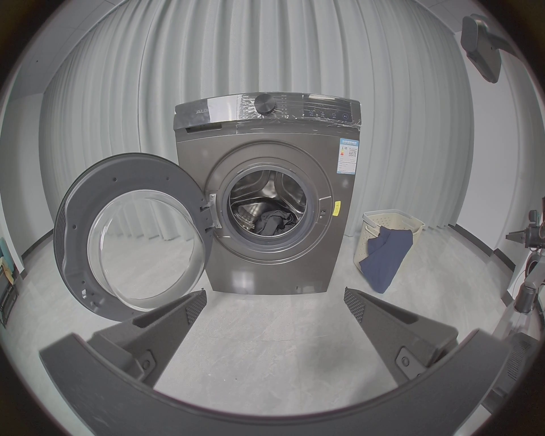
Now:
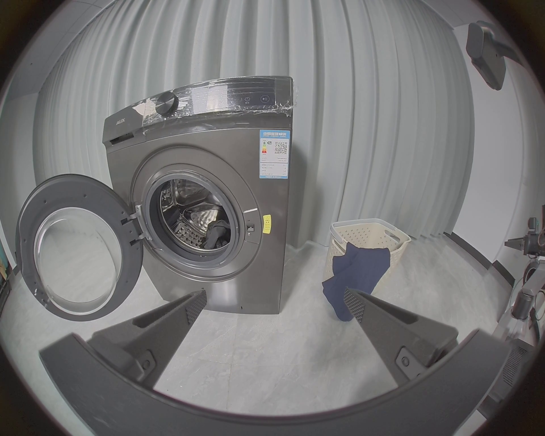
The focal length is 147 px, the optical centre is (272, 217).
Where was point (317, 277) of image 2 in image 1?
[348, 261]
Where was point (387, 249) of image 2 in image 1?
[410, 231]
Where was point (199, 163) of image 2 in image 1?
[289, 158]
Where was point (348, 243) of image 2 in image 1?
[381, 227]
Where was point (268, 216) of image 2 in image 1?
[339, 202]
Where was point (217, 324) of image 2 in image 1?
[272, 307]
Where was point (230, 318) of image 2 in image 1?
[283, 300]
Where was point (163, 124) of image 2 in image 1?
[260, 121]
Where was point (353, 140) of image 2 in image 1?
[373, 143]
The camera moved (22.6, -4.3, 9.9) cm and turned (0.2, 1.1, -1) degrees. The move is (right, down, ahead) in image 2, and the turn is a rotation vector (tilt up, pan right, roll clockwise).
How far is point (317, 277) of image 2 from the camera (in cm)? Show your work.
Match in image 1: (348, 261)
Lens distortion: too large to triangulate
Depth ~ 80.9 cm
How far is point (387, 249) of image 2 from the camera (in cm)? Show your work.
Match in image 1: (410, 231)
Lens distortion: too large to triangulate
Depth ~ 47.3 cm
